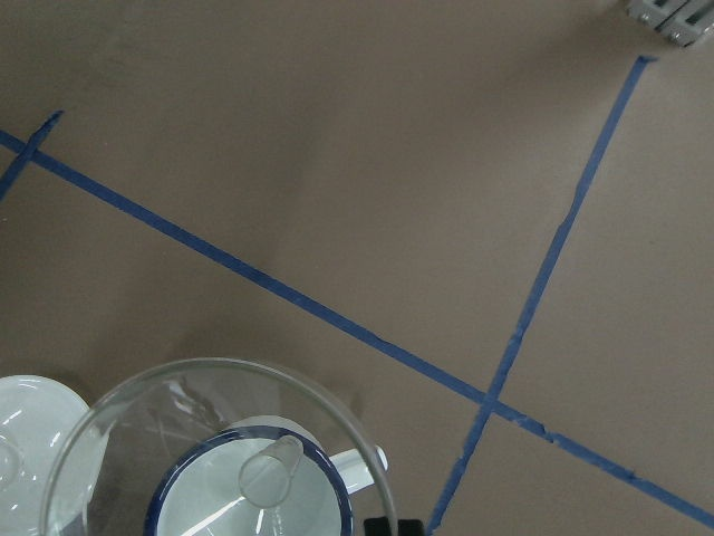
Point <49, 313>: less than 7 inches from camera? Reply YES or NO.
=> NO.
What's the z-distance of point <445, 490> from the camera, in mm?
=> 391
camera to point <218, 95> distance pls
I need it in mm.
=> 414
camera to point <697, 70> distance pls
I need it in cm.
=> 47.5
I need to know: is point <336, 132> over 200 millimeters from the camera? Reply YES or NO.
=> YES.
